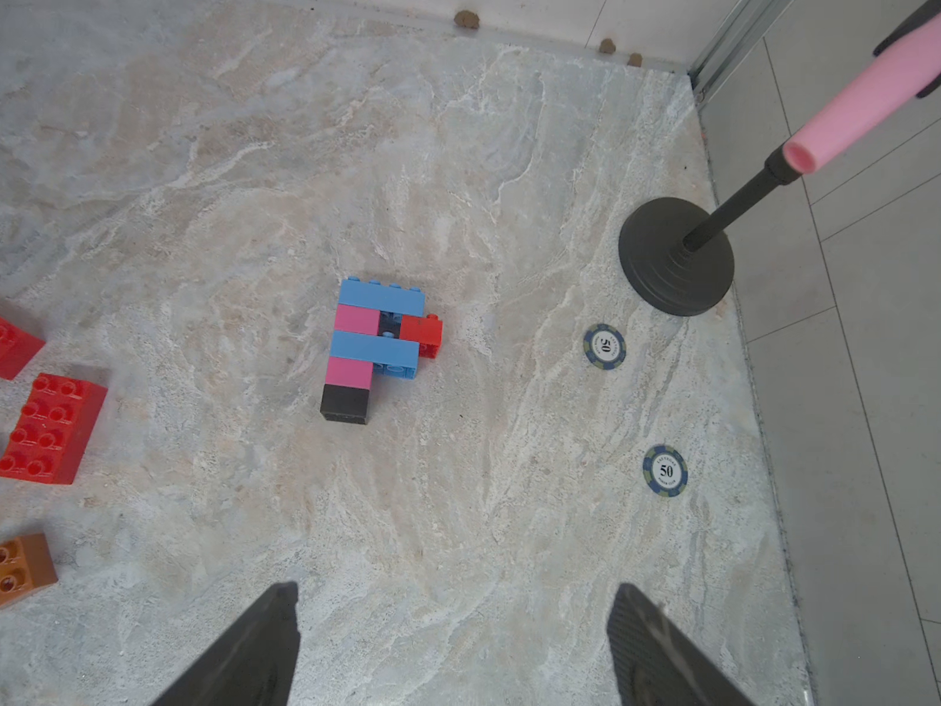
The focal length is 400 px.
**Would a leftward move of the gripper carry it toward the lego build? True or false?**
true

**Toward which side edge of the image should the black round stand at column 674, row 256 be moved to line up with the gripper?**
left

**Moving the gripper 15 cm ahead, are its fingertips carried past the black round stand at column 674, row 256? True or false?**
false

